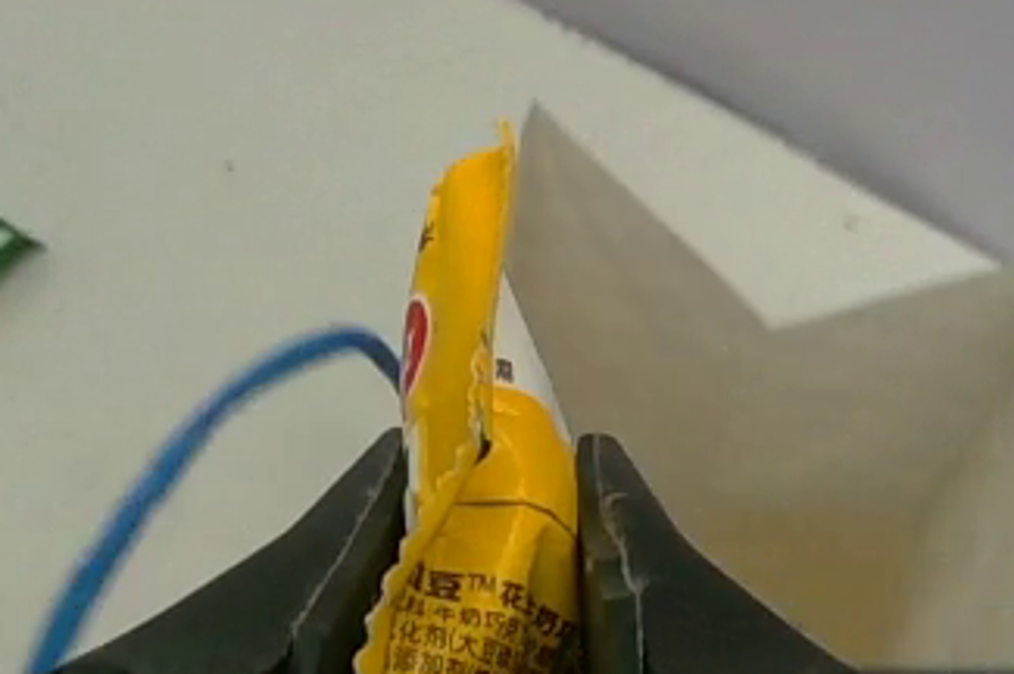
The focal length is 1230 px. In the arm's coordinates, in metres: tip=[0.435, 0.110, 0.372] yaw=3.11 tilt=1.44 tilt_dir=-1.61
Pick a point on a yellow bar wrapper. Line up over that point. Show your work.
Yellow bar wrapper: pixel (460, 653)
Spot straight below the gripper: (501, 462)
Offset right in the picture ≈ -0.003 m
Offset up in the picture ≈ -0.033 m
Picture right, in the arm's axes = (cos(yaw), sin(yaw)) = (cos(3.11), sin(3.11)) = (-1.000, 0.032)
Picture up, in the arm's axes = (-sin(yaw), cos(yaw)) = (-0.032, -1.000)
Move = offset right * picture right + offset up * picture up = -0.003 * (-1.000, 0.032) + (-0.033) * (-0.032, -1.000) = (0.004, 0.033) m
New position = tip + move = (0.435, 0.110) + (0.004, 0.033) = (0.439, 0.143) m
Length of the move = sqrt(0.004^2 + 0.033^2) = 0.033 m
Lined up already (within 0.02 m)? 0.033 >= 0.02, so no
